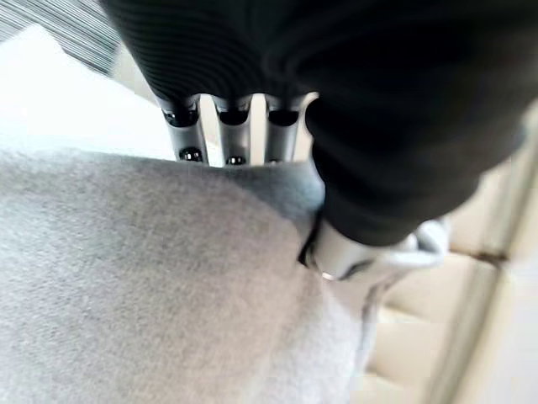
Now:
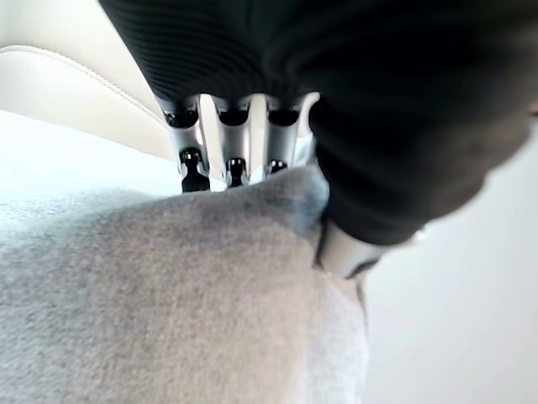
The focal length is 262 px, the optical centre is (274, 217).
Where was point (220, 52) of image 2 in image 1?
on the gripper
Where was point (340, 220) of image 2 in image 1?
on the gripper
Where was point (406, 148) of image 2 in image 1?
on the gripper
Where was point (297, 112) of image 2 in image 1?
on the gripper
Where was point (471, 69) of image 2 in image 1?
on the gripper
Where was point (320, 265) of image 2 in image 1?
moved
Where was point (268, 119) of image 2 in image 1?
on the gripper
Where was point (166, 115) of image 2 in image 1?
on the gripper
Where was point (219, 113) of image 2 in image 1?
on the gripper
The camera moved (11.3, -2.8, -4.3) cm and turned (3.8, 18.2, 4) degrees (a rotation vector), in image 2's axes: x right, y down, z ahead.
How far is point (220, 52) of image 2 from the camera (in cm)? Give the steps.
Same point in image 1: it moves with the camera, so can't triangulate
Depth by eye: about 6.3 cm
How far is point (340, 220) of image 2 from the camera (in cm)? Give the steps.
Same point in image 1: it moves with the camera, so can't triangulate
Depth by eye: about 8.0 cm
